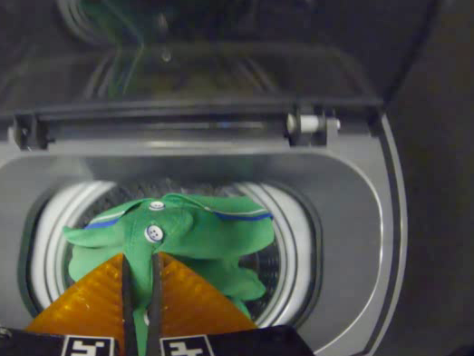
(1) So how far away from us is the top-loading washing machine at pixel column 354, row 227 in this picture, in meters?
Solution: 0.25 metres
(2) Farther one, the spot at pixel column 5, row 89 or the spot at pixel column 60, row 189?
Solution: The spot at pixel column 60, row 189
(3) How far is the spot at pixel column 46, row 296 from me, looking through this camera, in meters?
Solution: 0.21 metres
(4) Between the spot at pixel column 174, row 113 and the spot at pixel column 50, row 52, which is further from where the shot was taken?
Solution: The spot at pixel column 174, row 113
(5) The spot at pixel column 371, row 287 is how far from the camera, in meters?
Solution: 0.21 metres
